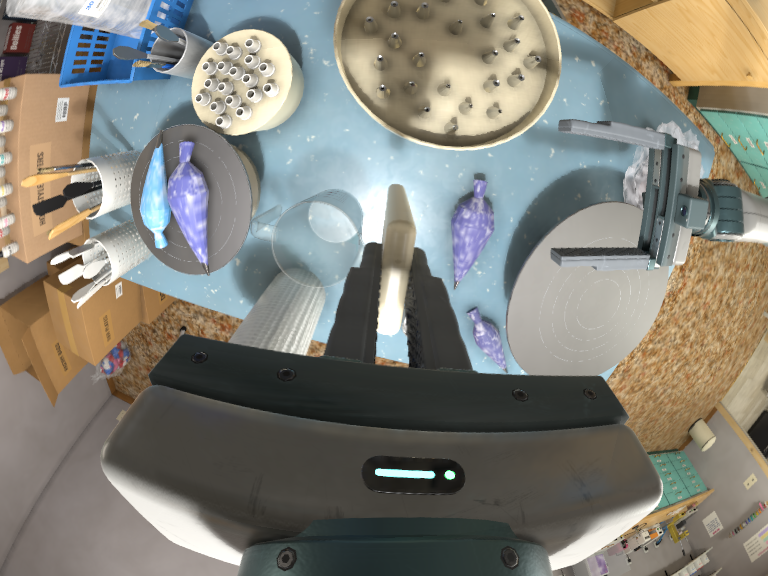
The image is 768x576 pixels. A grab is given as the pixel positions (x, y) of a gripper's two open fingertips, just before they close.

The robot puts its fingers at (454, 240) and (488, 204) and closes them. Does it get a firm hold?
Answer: No

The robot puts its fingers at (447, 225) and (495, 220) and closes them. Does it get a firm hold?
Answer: Yes

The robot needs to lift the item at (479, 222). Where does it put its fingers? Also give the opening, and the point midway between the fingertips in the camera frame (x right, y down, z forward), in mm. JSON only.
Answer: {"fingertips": [[447, 231], [496, 227]], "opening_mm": 89, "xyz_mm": [153, -102, 530]}

